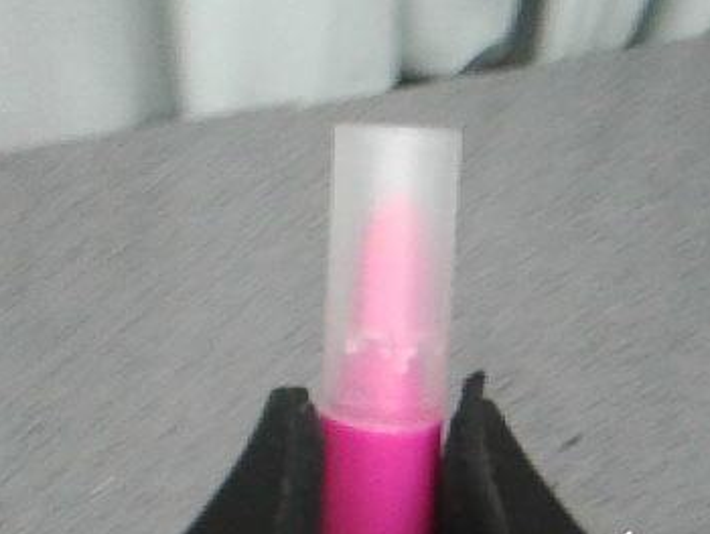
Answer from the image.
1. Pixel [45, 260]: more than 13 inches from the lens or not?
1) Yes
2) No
1) Yes
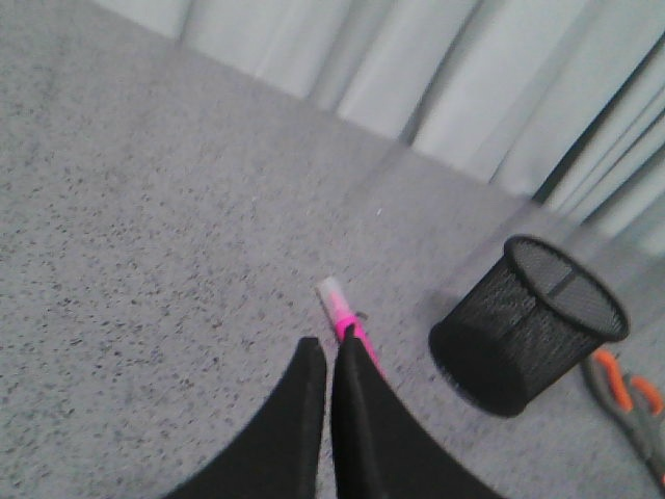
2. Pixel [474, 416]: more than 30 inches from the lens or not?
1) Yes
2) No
2) No
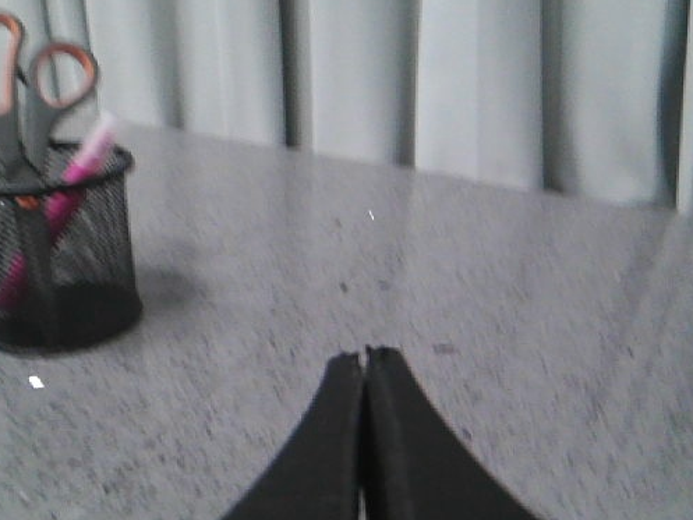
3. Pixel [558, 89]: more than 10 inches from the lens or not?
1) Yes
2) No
1) Yes
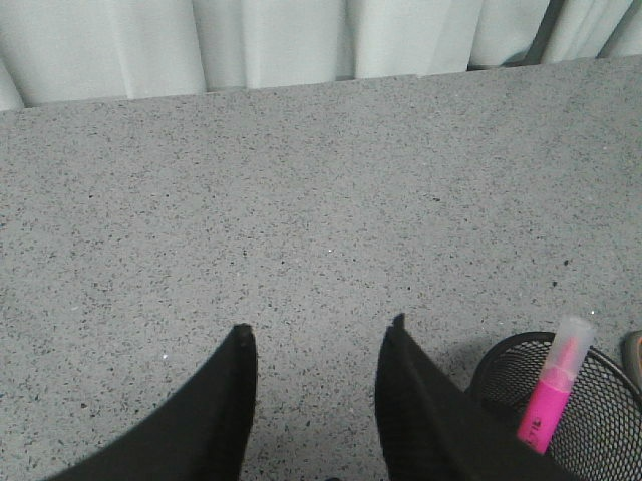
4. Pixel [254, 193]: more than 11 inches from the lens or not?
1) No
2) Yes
2) Yes
